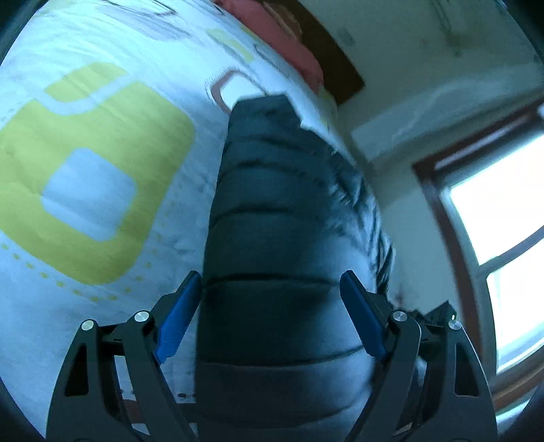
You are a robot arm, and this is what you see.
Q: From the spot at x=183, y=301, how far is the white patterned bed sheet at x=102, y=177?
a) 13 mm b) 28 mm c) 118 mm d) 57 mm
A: c) 118 mm
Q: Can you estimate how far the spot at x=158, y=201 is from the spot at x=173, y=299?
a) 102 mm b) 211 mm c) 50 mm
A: a) 102 mm
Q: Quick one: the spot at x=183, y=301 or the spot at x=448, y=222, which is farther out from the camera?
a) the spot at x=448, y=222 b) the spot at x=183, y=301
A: a) the spot at x=448, y=222
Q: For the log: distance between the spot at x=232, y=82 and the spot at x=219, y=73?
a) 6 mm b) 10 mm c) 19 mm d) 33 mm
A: d) 33 mm
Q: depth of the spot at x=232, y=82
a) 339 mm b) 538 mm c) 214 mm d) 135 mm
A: a) 339 mm
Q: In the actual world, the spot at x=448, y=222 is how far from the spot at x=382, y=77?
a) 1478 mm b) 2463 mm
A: a) 1478 mm
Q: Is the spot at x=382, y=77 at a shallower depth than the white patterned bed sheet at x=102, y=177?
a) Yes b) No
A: b) No
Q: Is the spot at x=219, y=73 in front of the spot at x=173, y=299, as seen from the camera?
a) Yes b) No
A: b) No
